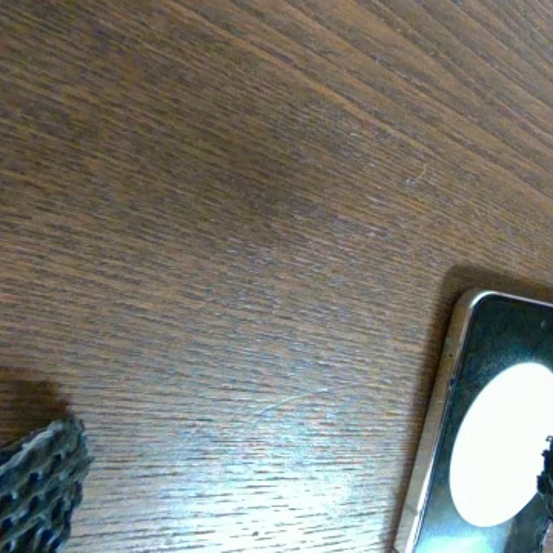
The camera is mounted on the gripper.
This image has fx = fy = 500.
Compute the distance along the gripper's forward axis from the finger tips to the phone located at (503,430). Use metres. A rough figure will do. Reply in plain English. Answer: Looking down the gripper's axis, the fingertips are behind the phone located at (503,430) by 0.05 metres.
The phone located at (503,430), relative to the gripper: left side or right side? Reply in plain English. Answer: The lateral correction needed for the phone located at (503,430) is to the right.
